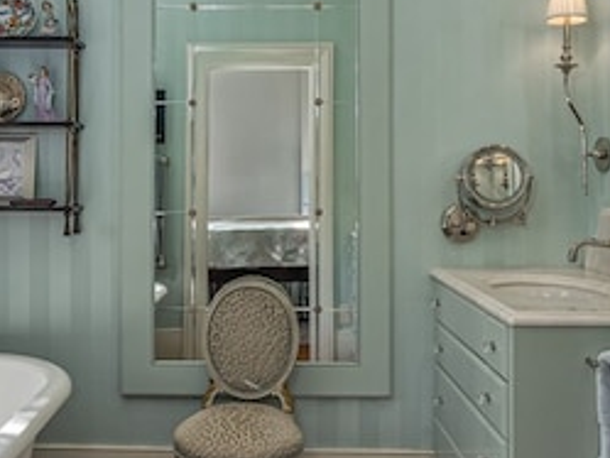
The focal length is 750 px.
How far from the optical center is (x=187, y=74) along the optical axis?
9.03 feet

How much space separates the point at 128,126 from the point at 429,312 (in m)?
1.33

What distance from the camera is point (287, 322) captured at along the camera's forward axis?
273cm

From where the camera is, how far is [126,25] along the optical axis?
2.70 meters

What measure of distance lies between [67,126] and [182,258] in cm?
65

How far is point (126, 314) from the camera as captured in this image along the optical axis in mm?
2803

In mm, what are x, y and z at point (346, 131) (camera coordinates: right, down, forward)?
(149, -376, 2827)

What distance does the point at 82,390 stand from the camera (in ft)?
9.29

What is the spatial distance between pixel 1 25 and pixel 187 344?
138 centimetres

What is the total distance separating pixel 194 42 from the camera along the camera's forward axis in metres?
2.74

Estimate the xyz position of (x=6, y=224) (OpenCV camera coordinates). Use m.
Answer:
(-1.13, -0.02, 2.75)

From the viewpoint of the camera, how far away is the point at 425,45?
9.22 ft

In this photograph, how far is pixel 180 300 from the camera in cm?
284

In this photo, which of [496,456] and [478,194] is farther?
[478,194]

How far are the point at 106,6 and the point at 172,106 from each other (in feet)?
1.49

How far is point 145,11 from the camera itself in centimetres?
270

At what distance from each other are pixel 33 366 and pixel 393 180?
1.43 m

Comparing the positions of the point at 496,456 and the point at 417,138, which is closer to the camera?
the point at 496,456

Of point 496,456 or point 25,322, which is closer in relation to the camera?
point 496,456

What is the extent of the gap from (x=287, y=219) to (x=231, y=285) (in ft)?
1.09

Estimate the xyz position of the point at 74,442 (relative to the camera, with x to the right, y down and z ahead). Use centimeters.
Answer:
(-88, 80, 284)
